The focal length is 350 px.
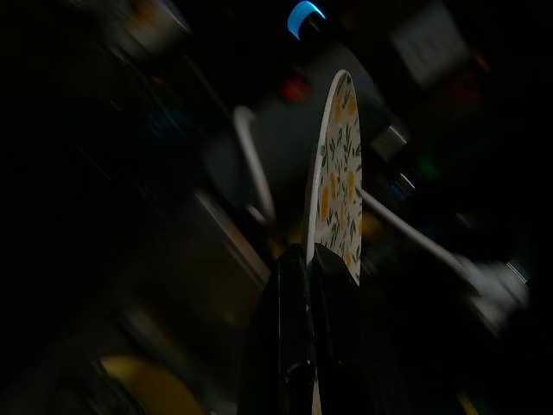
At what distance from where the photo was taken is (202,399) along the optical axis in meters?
0.486

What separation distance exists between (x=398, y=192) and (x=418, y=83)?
0.556ft

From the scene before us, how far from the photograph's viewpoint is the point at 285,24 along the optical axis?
1.652 feet

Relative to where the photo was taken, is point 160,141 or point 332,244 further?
point 160,141

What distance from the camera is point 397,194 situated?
18.01 inches

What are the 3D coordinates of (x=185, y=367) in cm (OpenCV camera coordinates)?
(-12.5, 22.7, 48.3)

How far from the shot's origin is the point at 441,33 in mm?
485

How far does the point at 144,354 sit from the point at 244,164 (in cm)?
27.1

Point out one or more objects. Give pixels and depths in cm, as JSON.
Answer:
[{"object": "plate", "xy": [339, 176], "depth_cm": 19.2}]

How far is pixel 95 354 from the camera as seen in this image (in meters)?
0.396

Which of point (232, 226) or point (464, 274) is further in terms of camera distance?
point (232, 226)

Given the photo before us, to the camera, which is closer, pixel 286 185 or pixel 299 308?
pixel 299 308

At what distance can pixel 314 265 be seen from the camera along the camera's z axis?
0.311 ft

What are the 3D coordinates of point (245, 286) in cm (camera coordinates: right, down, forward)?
(-4.1, 11.2, 47.1)

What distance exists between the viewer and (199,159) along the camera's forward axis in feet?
1.511

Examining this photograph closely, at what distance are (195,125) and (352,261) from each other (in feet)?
1.183

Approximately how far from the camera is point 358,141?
229mm

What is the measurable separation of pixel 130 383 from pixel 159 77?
0.395 m
